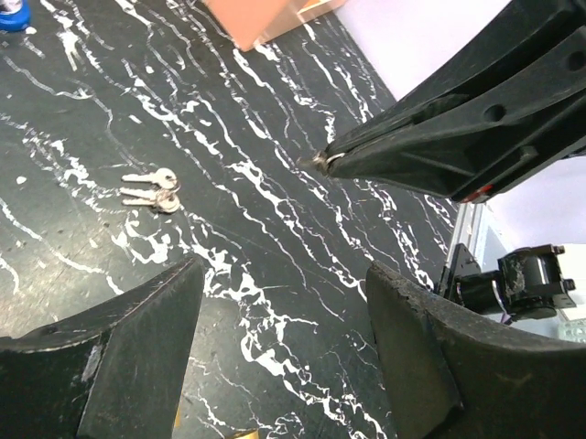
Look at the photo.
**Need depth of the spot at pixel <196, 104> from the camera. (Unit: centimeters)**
35.1 centimeters.

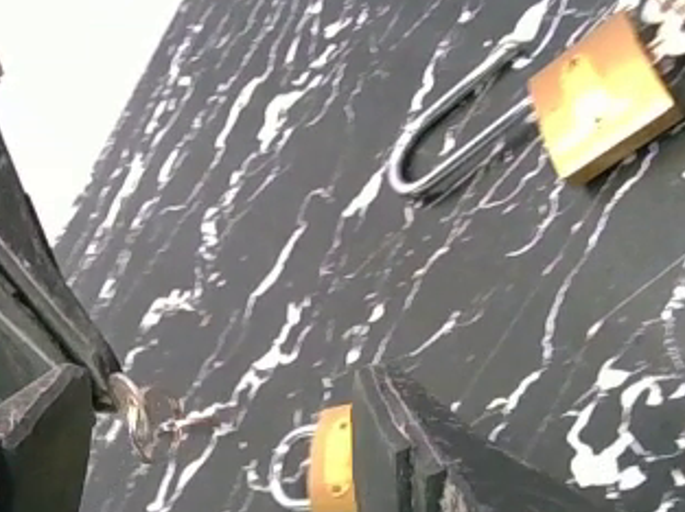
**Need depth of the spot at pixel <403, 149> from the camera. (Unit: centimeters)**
41.4 centimeters.

